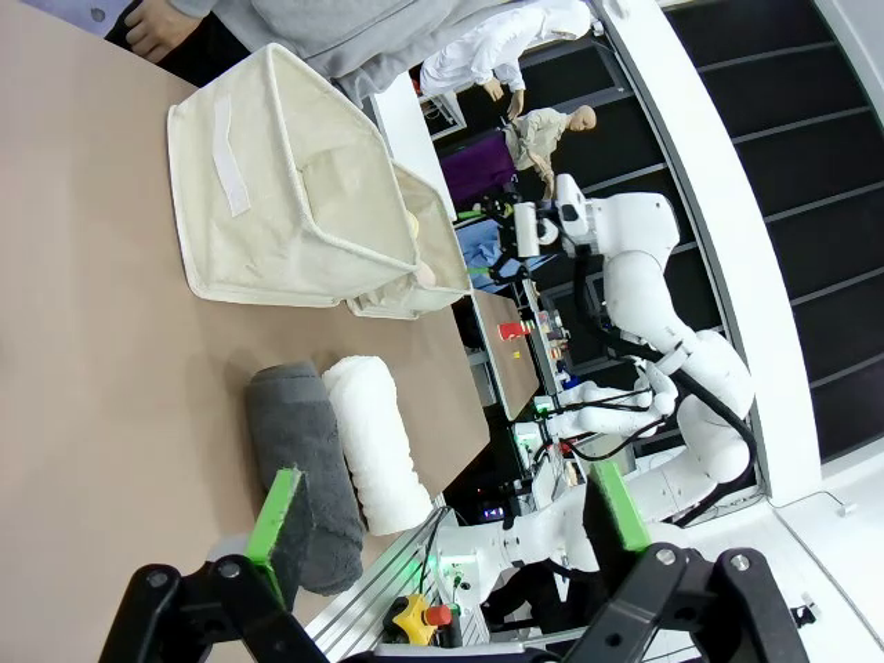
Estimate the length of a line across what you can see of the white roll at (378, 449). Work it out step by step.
Real span ~ 20.7 cm
Opposite edges: (350, 356), (403, 529)
Span in pixels = sqrt((403 - 350)**2 + (529 - 356)**2) = 181 px
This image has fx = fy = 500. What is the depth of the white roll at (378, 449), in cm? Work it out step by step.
Depth = focal length * real span / span in pixels = 500 * 20.7 / 181 = 57.2 cm
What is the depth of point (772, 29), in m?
3.465
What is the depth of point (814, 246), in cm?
357.3
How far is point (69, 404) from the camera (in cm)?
26.4
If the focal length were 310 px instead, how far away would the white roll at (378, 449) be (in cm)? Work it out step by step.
Depth = focal length * real span / span in pixels = 310 * 20.7 / 181 = 35.5 cm
